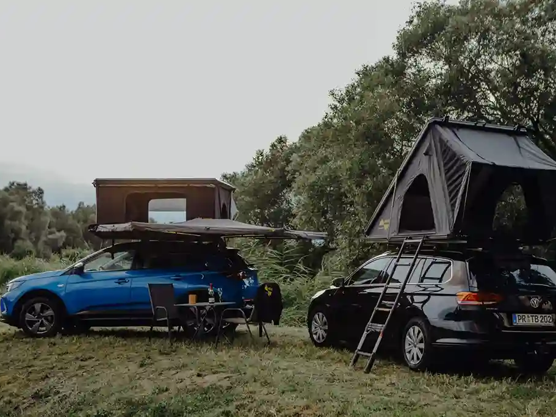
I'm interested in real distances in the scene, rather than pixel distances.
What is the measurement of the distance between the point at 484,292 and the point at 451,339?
63 centimetres

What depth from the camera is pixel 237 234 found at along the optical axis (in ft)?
36.0

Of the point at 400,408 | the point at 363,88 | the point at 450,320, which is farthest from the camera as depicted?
the point at 363,88

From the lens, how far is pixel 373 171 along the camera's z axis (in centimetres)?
1678

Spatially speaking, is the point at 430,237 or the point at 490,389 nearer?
the point at 490,389

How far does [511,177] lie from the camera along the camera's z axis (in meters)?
8.85

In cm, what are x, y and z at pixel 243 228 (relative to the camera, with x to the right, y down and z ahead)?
(-53, 31, 1097)

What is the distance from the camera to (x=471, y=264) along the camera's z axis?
316 inches

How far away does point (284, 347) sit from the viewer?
10312mm

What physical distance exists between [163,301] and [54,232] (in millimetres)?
46484

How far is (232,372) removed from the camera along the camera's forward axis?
313 inches

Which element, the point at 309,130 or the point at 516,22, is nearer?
the point at 516,22

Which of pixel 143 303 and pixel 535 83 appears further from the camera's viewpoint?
pixel 535 83

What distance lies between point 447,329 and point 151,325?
193 inches

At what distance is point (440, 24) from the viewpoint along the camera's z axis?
1679 cm

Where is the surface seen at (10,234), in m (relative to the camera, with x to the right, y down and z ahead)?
(-15.60, 1.50, 41.52)

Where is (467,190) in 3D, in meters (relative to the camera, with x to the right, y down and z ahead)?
(2.28, -0.21, 8.50)

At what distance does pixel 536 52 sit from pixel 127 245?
31.1 feet

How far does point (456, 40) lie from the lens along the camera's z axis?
15855 mm

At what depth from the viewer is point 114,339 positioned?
1076cm

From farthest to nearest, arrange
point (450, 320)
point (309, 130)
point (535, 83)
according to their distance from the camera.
point (309, 130)
point (535, 83)
point (450, 320)

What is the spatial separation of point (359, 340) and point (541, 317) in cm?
269

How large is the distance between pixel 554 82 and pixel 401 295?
883cm
